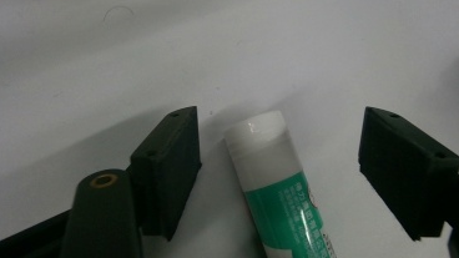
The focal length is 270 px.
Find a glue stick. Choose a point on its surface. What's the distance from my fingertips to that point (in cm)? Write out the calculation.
Where the fingertips would meet: pixel (280, 126), depth ≈ 11.4 cm
Glue stick: pixel (280, 200), depth ≈ 9.5 cm
Forward = object depth − fingertip depth = 9.5 − 11.4 = -1.9 cm
Right of the fingertips ≈ -0.1 cm
Down from the fingertips ≈ 2.5 cm
Total distance = √(forward² + right² + down²) = √((-1.9)² + (-0.1)² + 2.5²) = 3.1 cm
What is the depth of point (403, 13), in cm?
20.7
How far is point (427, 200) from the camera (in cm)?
6.7
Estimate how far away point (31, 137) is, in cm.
9.2
